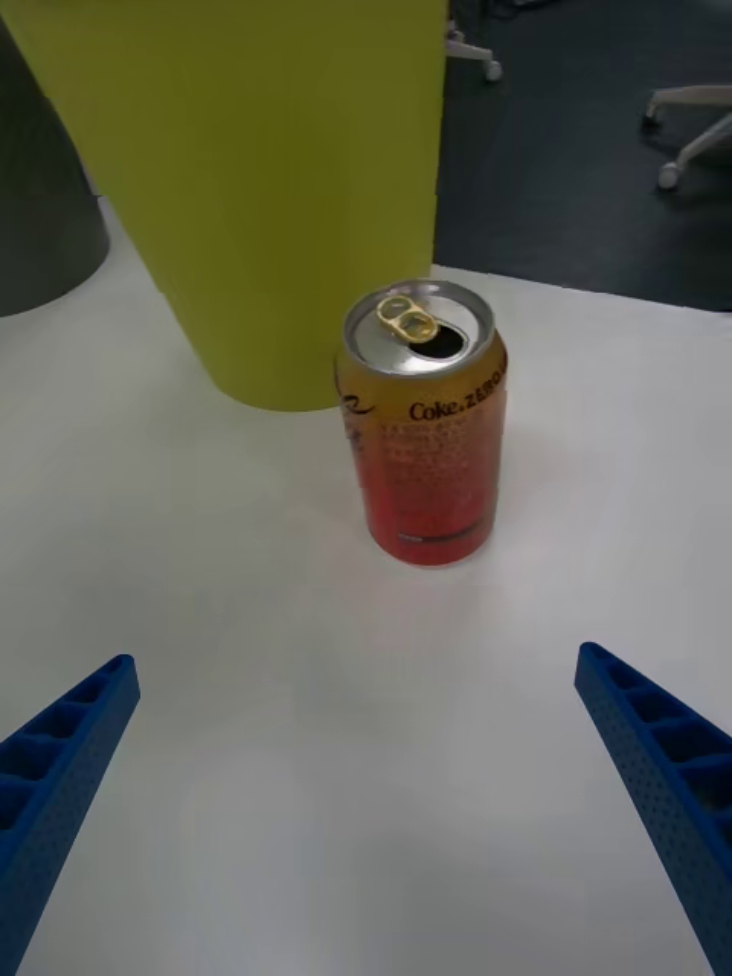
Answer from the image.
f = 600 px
Measure the width of the can seen at 424,436 from the image. -> about 6.2 centimetres
How long is the can seen at 424,436 please? -> about 12.9 centimetres
what is distance of the gray bin seen at 38,214 to the camera -> about 45.7 centimetres
What distance is the can seen at 424,436 from the camera at? -> about 21.1 centimetres
